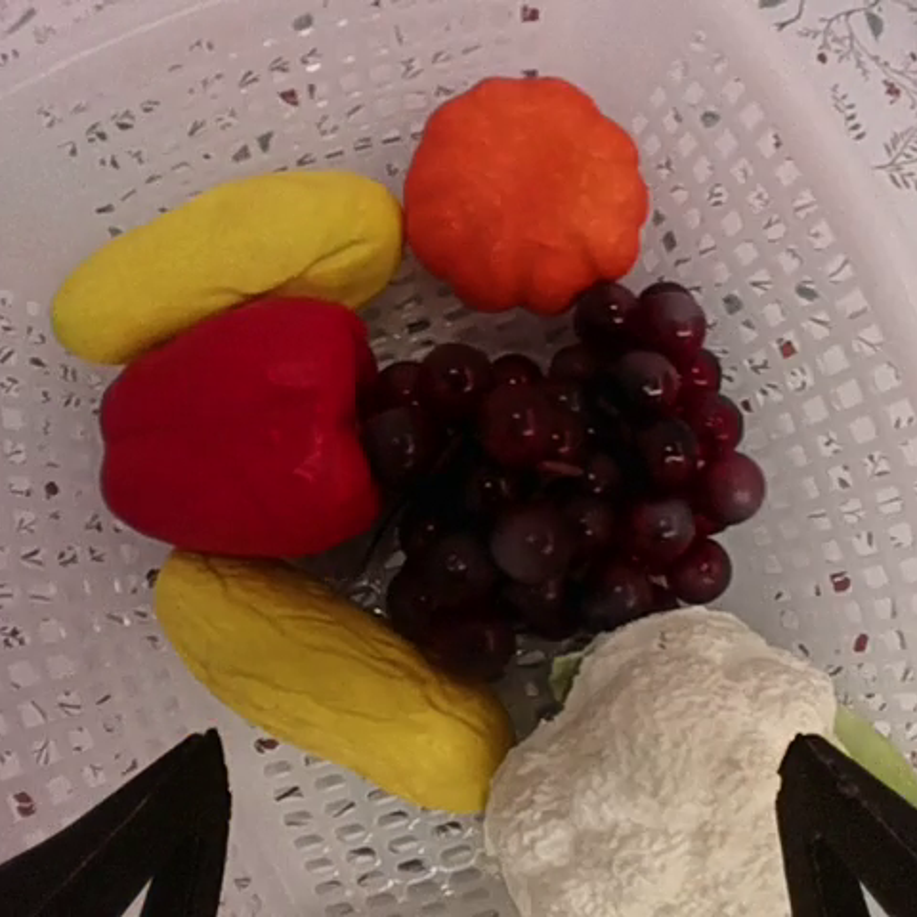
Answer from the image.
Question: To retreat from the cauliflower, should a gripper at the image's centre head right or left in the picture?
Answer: left

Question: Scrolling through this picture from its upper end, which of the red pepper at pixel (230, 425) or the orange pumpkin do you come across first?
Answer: the orange pumpkin

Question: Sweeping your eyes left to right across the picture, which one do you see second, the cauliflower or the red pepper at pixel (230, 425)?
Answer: the cauliflower

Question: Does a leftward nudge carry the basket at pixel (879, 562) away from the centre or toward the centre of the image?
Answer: toward the centre

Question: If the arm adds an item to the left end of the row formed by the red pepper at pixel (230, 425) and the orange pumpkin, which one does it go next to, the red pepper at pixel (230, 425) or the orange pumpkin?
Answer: the red pepper

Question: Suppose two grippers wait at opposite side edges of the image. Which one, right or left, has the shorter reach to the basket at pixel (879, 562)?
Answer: right

